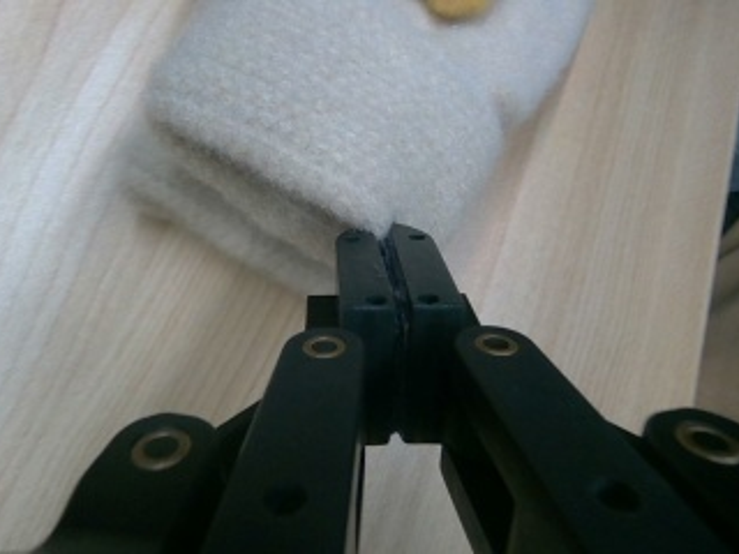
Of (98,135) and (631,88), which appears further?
(631,88)

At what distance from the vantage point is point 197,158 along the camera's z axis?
102mm

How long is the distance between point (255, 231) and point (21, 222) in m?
0.057

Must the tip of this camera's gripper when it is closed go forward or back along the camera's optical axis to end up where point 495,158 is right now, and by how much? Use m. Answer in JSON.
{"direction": "forward", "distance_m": 0.024}

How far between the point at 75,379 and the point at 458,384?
3.67 inches

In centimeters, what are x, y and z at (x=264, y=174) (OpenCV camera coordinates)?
(-2.1, -2.1, 10.0)

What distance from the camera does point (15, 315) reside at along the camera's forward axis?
115 mm

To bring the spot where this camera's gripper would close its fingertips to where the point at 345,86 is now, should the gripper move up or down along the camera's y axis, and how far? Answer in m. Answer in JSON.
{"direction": "up", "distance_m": 0.040}

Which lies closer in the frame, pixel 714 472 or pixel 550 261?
pixel 714 472

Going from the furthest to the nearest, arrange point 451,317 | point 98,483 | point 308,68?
point 308,68 > point 451,317 > point 98,483

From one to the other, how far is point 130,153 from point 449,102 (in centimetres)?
8.4

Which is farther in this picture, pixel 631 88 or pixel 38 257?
pixel 631 88

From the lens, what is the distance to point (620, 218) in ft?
0.582

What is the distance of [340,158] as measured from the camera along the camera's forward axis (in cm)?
10.1

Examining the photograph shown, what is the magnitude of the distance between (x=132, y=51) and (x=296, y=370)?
116mm

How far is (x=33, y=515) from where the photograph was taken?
0.108 m

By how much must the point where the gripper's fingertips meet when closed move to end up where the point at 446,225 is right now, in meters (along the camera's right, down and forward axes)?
(0.019, -0.008, 0.015)

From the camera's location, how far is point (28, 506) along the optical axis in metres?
0.108

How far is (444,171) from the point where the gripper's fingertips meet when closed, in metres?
0.027

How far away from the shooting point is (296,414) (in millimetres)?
61

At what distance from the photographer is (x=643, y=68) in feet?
0.644

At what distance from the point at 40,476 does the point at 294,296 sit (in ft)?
0.237

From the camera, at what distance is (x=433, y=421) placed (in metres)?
0.086

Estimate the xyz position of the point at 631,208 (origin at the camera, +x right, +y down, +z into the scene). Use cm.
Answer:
(9.2, -2.4, 18.0)

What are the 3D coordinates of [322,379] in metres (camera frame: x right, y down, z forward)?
(-0.006, 0.014, 0.068)

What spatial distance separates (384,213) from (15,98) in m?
0.102

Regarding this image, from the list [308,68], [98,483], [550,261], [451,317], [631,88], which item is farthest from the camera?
[631,88]
